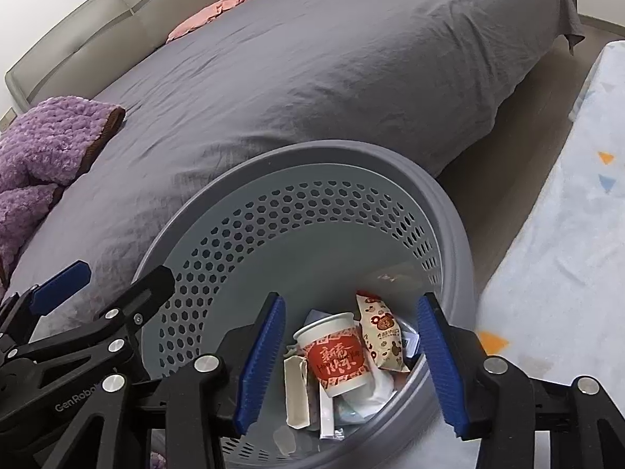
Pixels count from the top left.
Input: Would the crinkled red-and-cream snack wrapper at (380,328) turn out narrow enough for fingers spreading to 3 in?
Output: Yes
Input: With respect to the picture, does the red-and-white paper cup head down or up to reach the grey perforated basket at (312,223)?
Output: Up
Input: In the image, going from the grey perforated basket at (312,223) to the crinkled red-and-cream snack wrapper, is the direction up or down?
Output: Down
